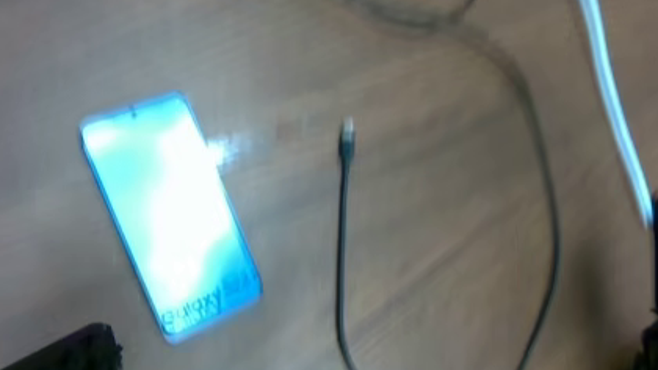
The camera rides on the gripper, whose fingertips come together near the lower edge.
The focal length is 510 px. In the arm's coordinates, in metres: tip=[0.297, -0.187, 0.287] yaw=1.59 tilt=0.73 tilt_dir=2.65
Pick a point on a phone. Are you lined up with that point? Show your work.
Phone: pixel (149, 155)
Where the gripper would land if lowered straight down: (196, 278)
Error right in the image ~ -0.036 m
Error up in the image ~ 0.086 m
Image right, in the arm's axes = (cos(yaw), sin(yaw)) = (cos(1.59), sin(1.59)) = (-0.019, 1.000)
Image up, in the arm's axes = (-sin(yaw), cos(yaw)) = (-1.000, -0.019)
Move = error right * image right + error up * image up = -0.036 * (-0.019, 1.000) + 0.086 * (-1.000, -0.019) = (-0.085, -0.038) m
New position = tip + move = (0.297, -0.187) + (-0.085, -0.038) = (0.212, -0.225) m
Distance to move = sqrt((-0.085)**2 + (-0.038)**2) = 0.093 m
Lined up (within 0.02 m)? 0.093 >= 0.02, so no
